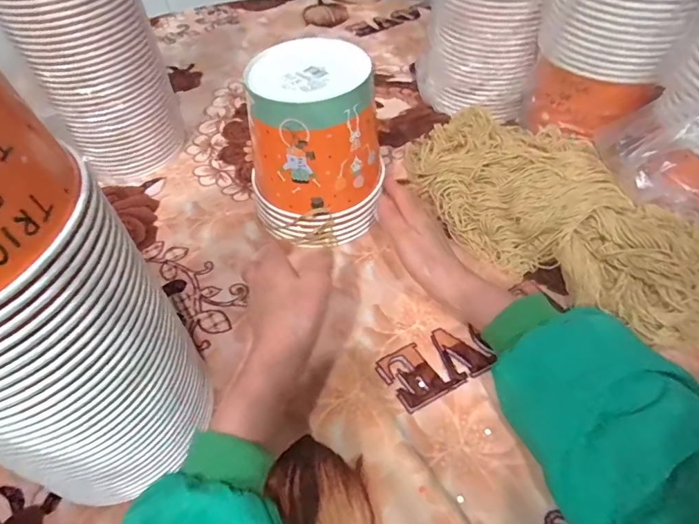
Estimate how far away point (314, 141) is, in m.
0.456
